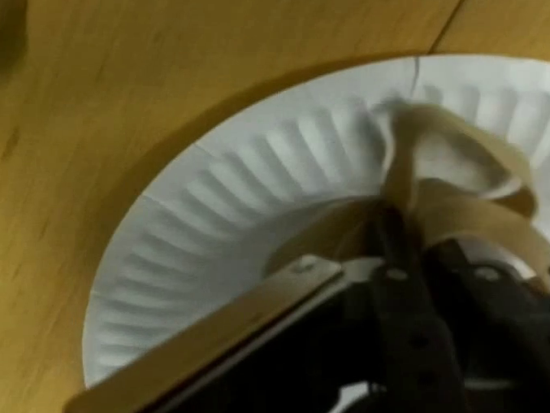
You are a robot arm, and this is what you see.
Query: How long would a straight line from the surface at (8, 350) to the surface at (399, 326) be? No need to be exact.
Result: The real-world distance between the surface at (8, 350) and the surface at (399, 326) is approximately 180 millimetres.
Query: Based on this photo, what's the distance between the surface at (146, 150) and the surface at (60, 72)? No need to be exact.
Result: In the real scene, the surface at (146, 150) and the surface at (60, 72) are separated by 32 millimetres, point to point.
Query: Based on this photo, what's the distance between the surface at (58, 48) and the surface at (439, 206)? No need to be exact.
Result: The straight-line distance between the surface at (58, 48) and the surface at (439, 206) is 114 millimetres.
Query: Compute the depth of the surface at (342, 82) in camera coordinates. No need to be exact.
Result: Along the camera's viewing axis, the surface at (342, 82) is 153 millimetres out.
Query: Which is the far one, the surface at (439, 206) or the surface at (8, 350)?
Result: Between the surface at (439, 206) and the surface at (8, 350), the object deeper in the scene is the surface at (8, 350).
Query: Need depth of the surface at (146, 150) from the camera. No need to be exact.
Result: Measured from the camera, the surface at (146, 150) is 181 millimetres away.
Query: Range to the surface at (399, 326)? No need to be exact.
Result: The surface at (399, 326) is at a depth of 101 millimetres.
